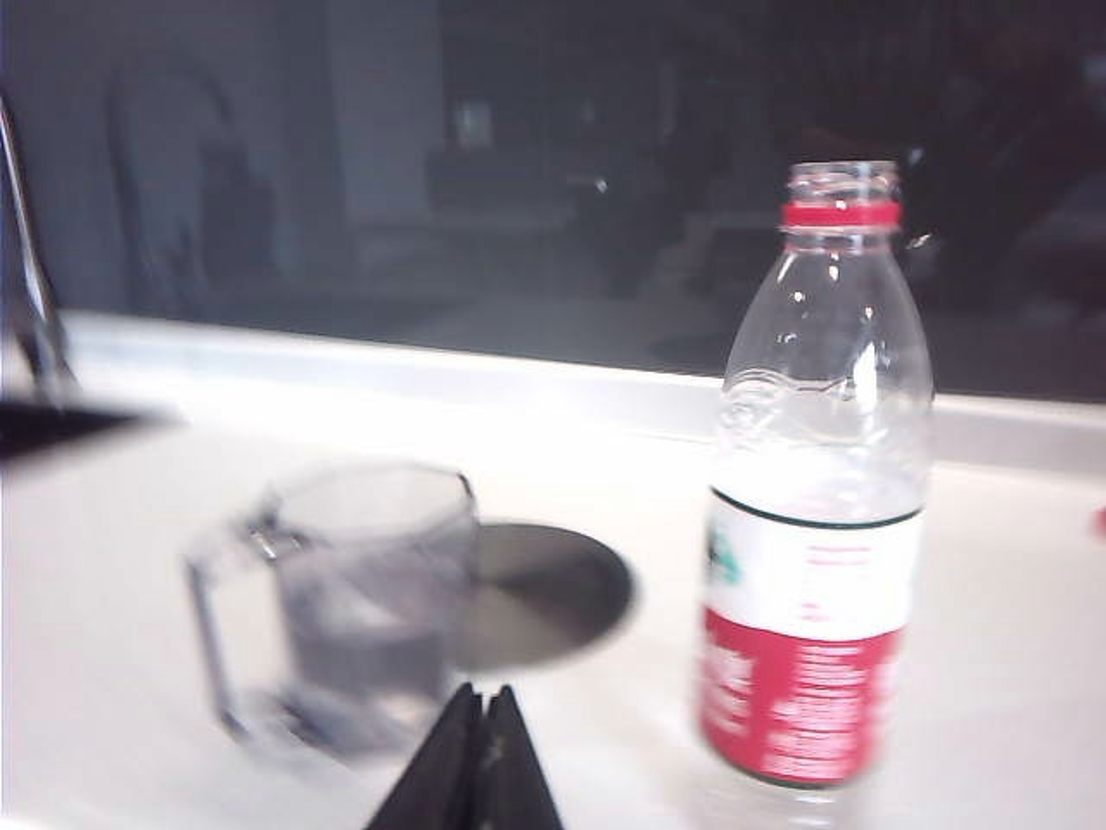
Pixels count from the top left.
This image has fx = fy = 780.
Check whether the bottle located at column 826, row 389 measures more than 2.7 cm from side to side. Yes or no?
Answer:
yes
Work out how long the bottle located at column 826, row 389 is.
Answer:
Approximately 18.7 cm.
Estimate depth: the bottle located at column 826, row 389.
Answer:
22.5 cm or so.
